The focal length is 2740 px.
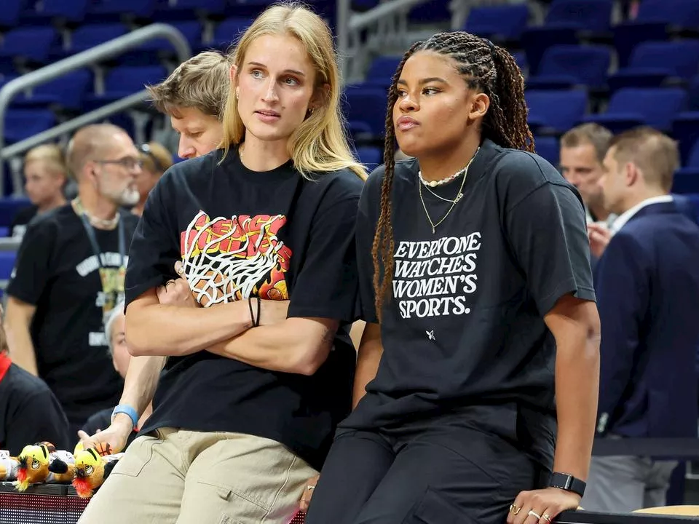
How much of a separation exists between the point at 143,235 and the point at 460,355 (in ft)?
3.18

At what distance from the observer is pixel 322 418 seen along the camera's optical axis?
544 centimetres

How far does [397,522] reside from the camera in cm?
478

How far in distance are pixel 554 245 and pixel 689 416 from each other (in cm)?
513

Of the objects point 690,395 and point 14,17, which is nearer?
point 690,395

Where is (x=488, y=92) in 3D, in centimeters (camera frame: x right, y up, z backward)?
(27, 33, -535)

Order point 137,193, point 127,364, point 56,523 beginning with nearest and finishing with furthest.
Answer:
point 56,523 → point 127,364 → point 137,193

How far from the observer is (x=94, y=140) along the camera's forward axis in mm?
11184

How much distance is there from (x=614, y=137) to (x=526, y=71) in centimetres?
963

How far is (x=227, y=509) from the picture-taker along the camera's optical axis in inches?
203

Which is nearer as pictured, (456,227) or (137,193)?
(456,227)

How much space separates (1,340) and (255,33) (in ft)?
13.1

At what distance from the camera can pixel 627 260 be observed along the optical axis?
32.5ft

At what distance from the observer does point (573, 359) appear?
4.94 meters

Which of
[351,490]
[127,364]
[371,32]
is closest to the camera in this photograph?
[351,490]

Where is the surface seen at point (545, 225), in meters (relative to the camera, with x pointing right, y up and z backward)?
(0.36, 0.07, -5.01)

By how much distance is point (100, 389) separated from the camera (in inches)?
413

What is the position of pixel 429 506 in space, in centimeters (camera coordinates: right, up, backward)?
(14, -43, -482)

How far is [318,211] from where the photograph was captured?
552 cm

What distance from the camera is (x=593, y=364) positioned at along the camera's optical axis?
499 cm

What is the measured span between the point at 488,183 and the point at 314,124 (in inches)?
25.2

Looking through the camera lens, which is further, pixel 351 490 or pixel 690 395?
pixel 690 395

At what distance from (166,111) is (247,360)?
1372mm
